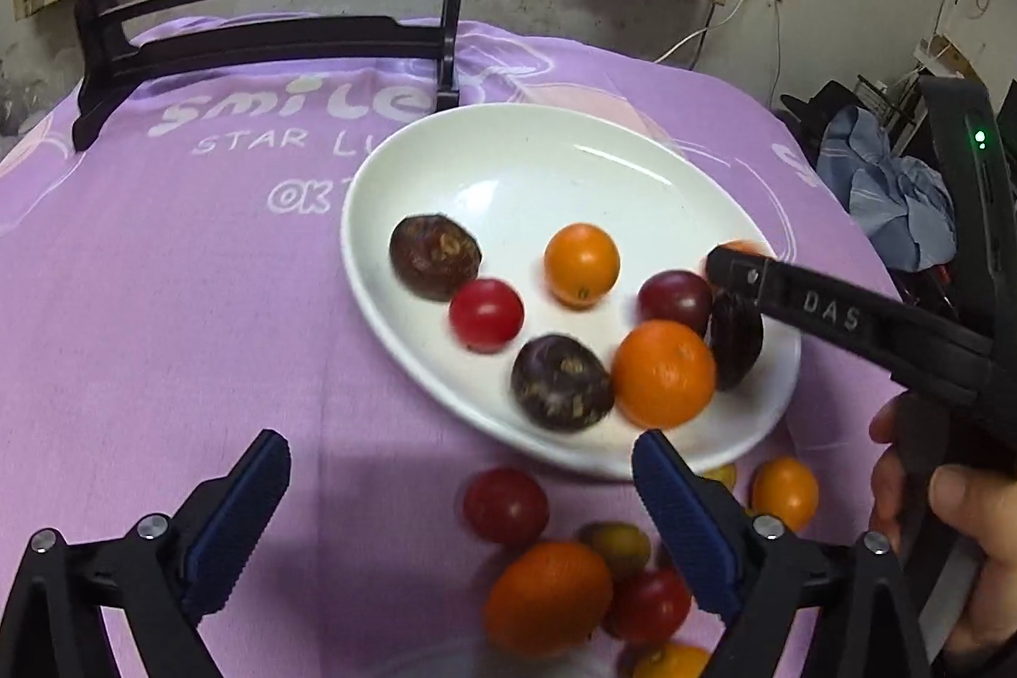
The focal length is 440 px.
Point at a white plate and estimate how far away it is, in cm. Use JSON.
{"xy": [512, 174], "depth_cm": 27.1}
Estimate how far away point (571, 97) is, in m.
0.345
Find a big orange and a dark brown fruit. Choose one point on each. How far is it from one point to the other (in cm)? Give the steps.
Big orange: pixel (664, 375), depth ~ 15.6 cm
Dark brown fruit: pixel (436, 255), depth ~ 19.1 cm
Difference across the image ~ 10.1 cm
Depth difference = 19.1 - 15.6 = 3.5 cm
Distance = sqrt(difference across the image**2 + depth difference**2) = sqrt(10.1**2 + 3.5**2) = 10.7 cm
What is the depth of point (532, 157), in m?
0.279
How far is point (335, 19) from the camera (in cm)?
30.3
